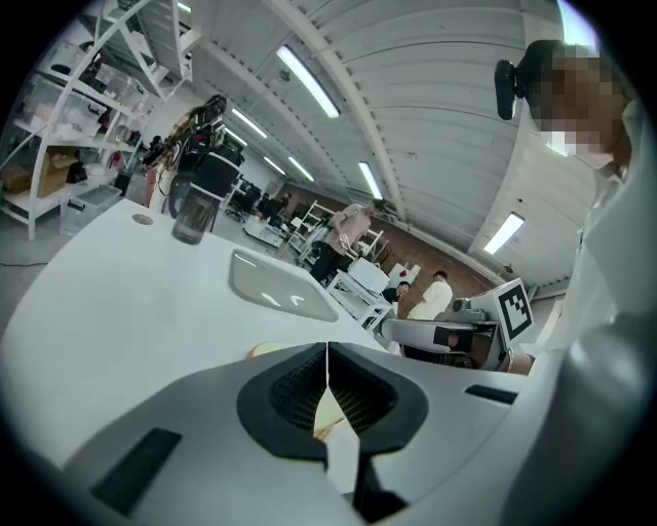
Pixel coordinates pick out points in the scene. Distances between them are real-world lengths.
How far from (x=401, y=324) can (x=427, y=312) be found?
95.05 inches

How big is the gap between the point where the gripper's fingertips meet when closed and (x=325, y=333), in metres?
0.32

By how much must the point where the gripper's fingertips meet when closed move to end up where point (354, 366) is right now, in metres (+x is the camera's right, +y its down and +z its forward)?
(0.007, 0.002, -0.036)

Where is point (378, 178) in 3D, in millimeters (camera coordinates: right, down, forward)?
(1200, -2007, 3298)

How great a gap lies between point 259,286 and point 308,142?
427.3 centimetres

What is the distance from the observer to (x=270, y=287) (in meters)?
0.43

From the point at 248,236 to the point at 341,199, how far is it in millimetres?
3166

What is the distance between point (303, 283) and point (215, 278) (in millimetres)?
379

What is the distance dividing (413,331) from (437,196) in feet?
11.15

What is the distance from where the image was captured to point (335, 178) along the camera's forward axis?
4.75m

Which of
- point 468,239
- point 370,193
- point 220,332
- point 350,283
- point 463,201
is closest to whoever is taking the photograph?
point 220,332

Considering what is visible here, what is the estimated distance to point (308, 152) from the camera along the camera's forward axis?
13.741 ft

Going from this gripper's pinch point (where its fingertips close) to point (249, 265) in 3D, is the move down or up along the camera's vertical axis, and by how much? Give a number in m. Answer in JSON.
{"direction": "up", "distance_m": 0.046}

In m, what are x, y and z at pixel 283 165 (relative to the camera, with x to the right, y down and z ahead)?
(-1.682, -3.784, 5.339)

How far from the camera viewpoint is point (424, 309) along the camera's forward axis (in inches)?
80.62

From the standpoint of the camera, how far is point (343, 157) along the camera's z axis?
3455mm

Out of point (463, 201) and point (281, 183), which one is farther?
point (281, 183)

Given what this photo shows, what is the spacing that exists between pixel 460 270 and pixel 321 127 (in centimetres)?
454.9

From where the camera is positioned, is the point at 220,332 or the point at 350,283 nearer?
the point at 220,332

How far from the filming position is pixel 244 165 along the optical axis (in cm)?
480.4

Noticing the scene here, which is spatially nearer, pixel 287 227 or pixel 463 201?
pixel 463 201

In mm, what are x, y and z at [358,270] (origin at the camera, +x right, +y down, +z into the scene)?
(362, 85, 1764)

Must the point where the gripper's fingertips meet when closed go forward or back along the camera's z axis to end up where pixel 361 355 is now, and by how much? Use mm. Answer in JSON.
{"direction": "back", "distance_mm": 33}

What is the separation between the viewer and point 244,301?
0.31 metres

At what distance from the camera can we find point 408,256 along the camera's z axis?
3789 mm

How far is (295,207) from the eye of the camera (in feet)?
18.67

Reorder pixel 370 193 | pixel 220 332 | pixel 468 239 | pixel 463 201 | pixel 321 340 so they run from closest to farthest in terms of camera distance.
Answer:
pixel 220 332
pixel 321 340
pixel 463 201
pixel 468 239
pixel 370 193
